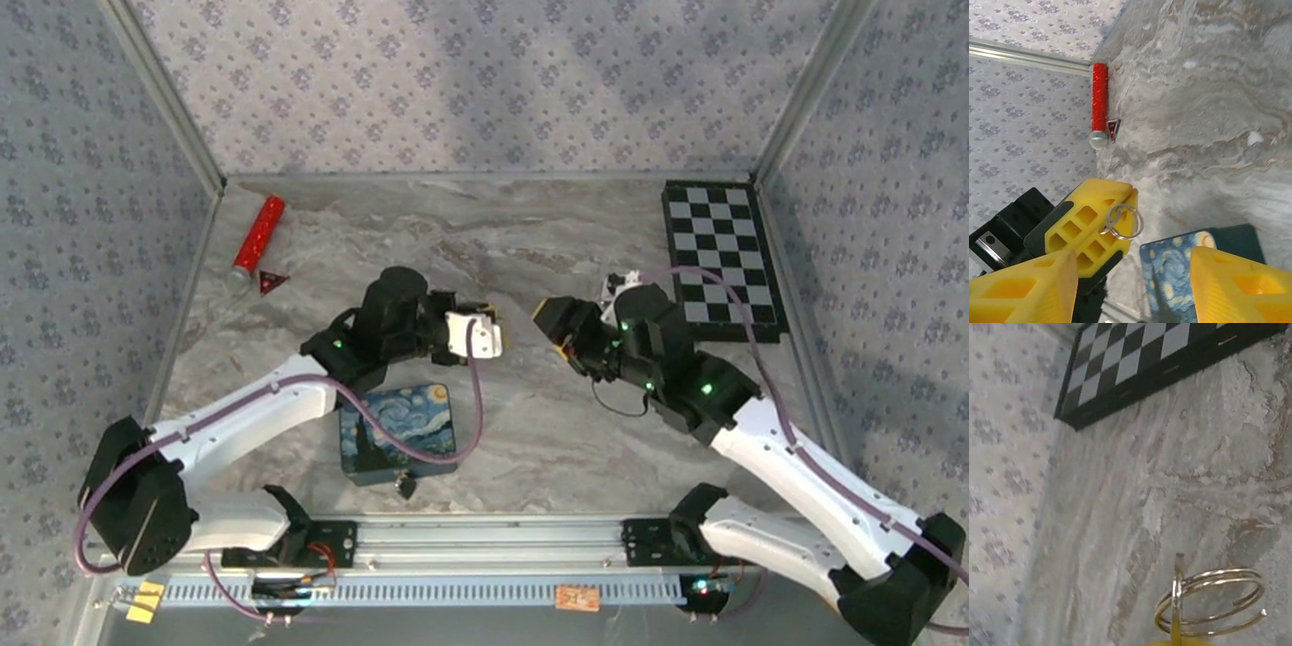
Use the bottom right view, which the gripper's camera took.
Question: How distant is the surface at (x=1227, y=505) from the surface at (x=1253, y=513)? (in cm) A rough figure will do.
Answer: 3

Question: How distant is the surface at (x=970, y=425) from the surface at (x=1201, y=366)? (in cm) A rough figure will do.
Answer: 35

Question: How distant is the surface at (x=1152, y=450) from the surface at (x=1288, y=434)? (in cm) A rough figure will do.
Answer: 17

Question: The surface at (x=1288, y=434) or the surface at (x=970, y=425): which one is farther away from the camera?
Answer: surface at (x=970, y=425)

Question: Tell me the distance between the camera and the surface at (x=1201, y=366). (in cm) A rough figure will do.
Answer: 47

Question: what is distance of the surface at (x=1253, y=513) to the camera
(in cm) A rough figure will do.
Answer: 36

